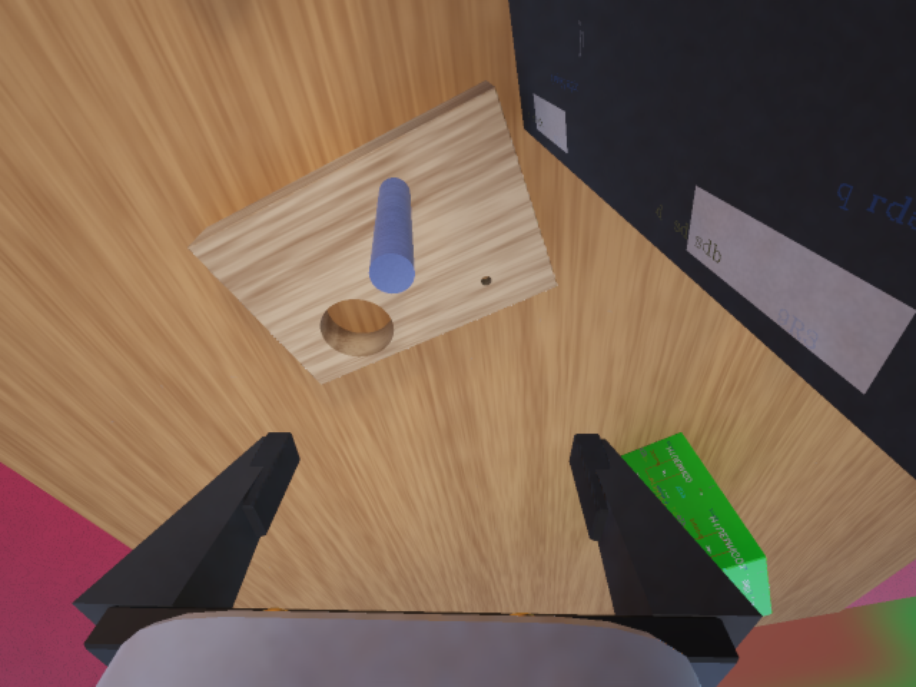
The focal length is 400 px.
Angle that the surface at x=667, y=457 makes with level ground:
90 degrees
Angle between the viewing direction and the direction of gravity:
40 degrees
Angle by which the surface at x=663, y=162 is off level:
90 degrees
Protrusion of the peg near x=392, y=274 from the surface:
66 mm
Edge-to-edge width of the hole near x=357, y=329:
36 mm
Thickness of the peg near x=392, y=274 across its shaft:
13 mm
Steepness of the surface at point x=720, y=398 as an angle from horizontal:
0 degrees
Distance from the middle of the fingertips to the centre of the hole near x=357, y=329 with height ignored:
48 mm
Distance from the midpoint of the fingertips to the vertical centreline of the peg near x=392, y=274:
34 mm
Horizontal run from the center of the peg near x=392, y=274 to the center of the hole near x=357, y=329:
72 mm
